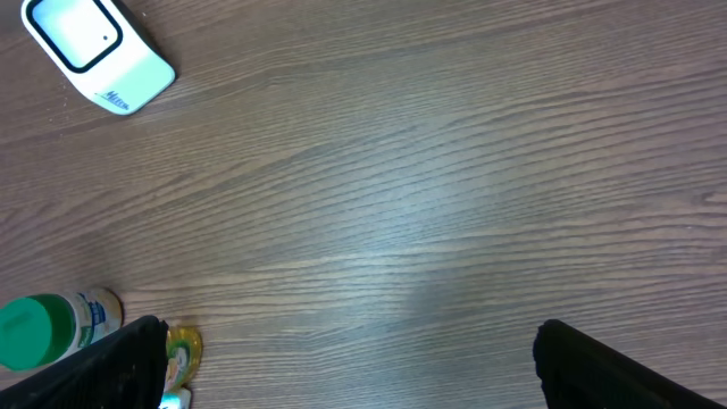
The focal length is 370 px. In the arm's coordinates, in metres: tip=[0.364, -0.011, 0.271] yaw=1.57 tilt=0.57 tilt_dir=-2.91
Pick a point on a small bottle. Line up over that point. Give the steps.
Small bottle: pixel (53, 324)
Going straight down, the gripper lands at: (401, 271)
Error right in the image ≈ -0.317 m
Error up in the image ≈ -0.050 m
Image right, in the arm's axes = (cos(yaw), sin(yaw)) = (cos(1.57), sin(1.57)) = (0.001, 1.000)
Image up, in the arm's axes = (-sin(yaw), cos(yaw)) = (-1.000, 0.001)
Move = error right × image right + error up × image up = -0.317 × (0.001, 1.000) + (-0.050) × (-1.000, 0.001) = (0.050, -0.317) m
New position = tip + move = (0.364, -0.011) + (0.050, -0.317) = (0.414, -0.328) m
Length of the move = √(0.050² + (-0.317)²) = 0.321 m
Lined up already (within 0.02 m)? 0.321 ≥ 0.02, so no
